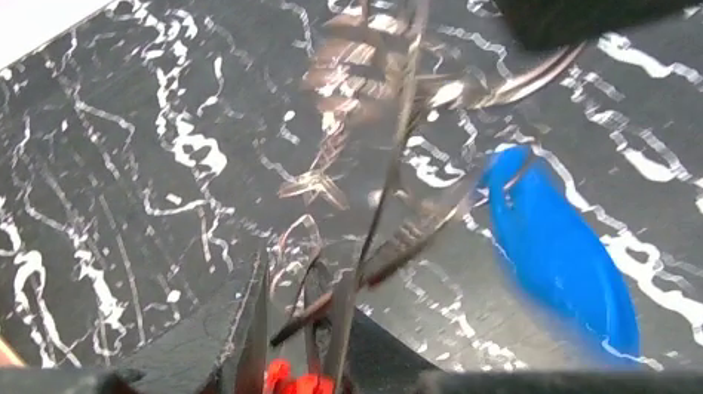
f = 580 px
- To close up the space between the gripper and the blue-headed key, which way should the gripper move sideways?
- Right.
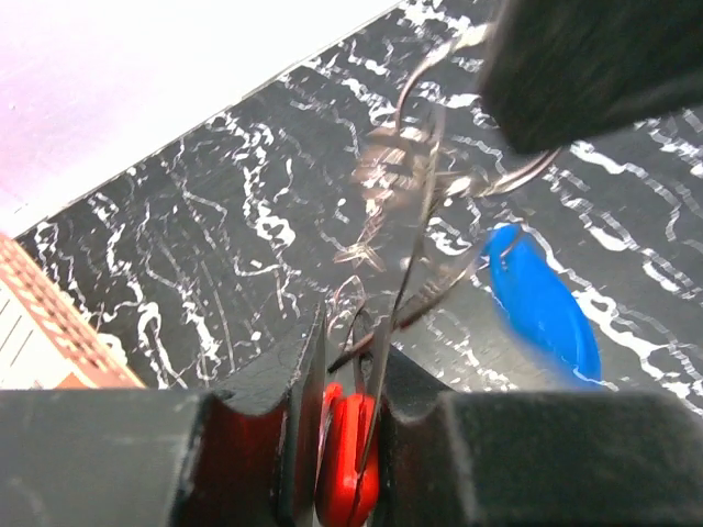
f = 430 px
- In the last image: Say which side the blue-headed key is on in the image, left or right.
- Right.
